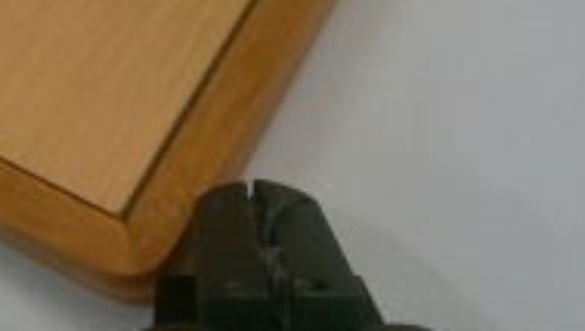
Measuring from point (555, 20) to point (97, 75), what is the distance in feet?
0.30

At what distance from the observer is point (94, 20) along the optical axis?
0.354 feet

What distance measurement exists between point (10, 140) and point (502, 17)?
0.323 feet

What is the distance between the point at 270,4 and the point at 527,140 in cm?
5.5

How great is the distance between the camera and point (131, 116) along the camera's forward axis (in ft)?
0.33

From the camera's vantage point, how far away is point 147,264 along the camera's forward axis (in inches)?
3.67

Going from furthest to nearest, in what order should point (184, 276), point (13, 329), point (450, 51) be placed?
point (450, 51)
point (13, 329)
point (184, 276)

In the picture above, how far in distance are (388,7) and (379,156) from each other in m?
0.03

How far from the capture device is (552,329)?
0.12 m

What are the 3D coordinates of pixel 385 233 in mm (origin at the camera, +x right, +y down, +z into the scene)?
(16, 12, 121)

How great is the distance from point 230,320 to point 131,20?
58 mm

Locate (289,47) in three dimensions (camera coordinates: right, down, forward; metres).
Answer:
(-0.001, -0.019, 0.111)

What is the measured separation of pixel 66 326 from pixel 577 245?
0.09m

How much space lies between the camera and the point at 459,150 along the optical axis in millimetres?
130

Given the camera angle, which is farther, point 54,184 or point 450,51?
point 450,51

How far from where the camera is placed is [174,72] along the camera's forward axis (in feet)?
0.35

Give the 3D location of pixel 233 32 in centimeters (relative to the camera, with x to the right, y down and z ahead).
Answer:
(-1.0, -2.2, 11.1)

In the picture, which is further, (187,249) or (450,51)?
(450,51)

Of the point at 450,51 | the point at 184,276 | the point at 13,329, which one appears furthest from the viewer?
the point at 450,51

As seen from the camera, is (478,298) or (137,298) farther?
(478,298)

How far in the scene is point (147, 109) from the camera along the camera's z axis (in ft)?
0.34

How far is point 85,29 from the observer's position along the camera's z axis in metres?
0.11

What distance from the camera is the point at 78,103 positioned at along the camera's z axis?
0.10m
